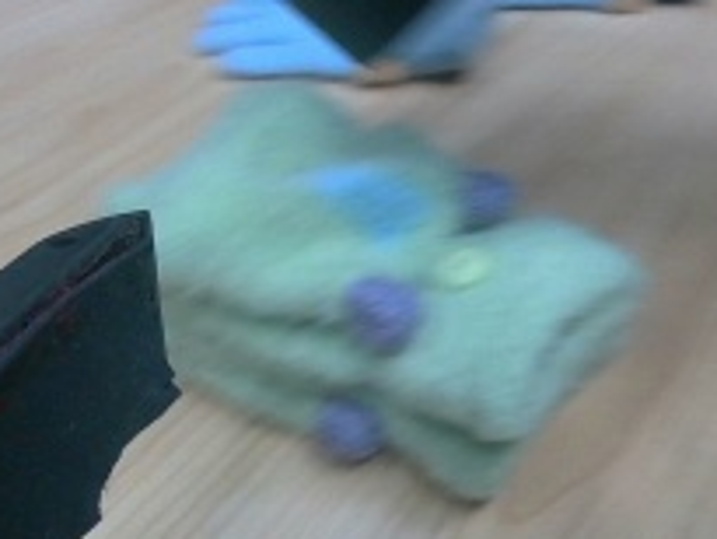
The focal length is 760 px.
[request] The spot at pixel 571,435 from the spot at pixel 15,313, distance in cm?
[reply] 13.1 cm
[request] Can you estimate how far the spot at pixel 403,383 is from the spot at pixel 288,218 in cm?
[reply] 4.3 cm
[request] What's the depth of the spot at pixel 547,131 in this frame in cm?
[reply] 26.1 cm
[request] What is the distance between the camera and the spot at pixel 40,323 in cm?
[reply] 7.5 cm
